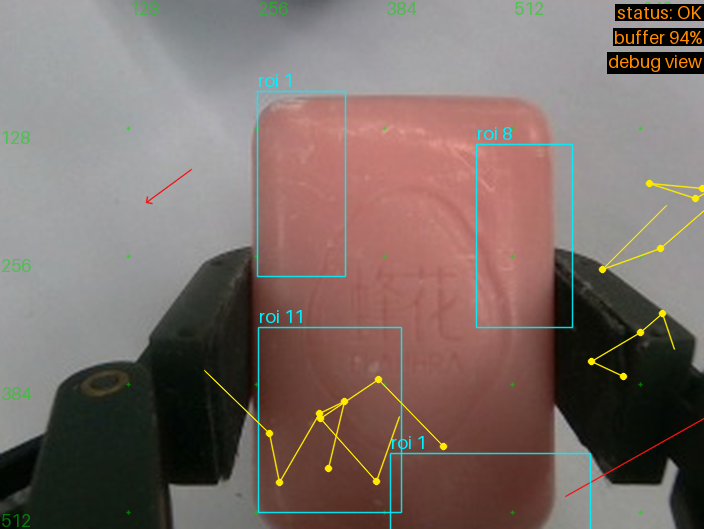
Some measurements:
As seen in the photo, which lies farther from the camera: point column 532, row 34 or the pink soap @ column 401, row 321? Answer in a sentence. Depth comparison of point column 532, row 34 and the pink soap @ column 401, row 321: the farther is point column 532, row 34.
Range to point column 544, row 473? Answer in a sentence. The estimated depth of point column 544, row 473 from the camera is 7.8 cm.
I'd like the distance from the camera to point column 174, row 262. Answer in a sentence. The distance from the camera to point column 174, row 262 comes out to 15.1 cm.
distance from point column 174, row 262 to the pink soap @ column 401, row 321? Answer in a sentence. The real-world distance between point column 174, row 262 and the pink soap @ column 401, row 321 is approximately 9.6 cm.
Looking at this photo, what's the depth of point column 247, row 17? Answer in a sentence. The estimated depth of point column 247, row 17 from the camera is 16.1 cm.
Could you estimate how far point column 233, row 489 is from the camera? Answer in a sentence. Measured from the camera, point column 233, row 489 is 14.3 cm away.
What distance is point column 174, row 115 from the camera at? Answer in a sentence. From the viewpoint of this photo, point column 174, row 115 is 15.7 cm away.
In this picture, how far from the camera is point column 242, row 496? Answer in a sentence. The range from the camera to point column 242, row 496 is 14.2 cm.
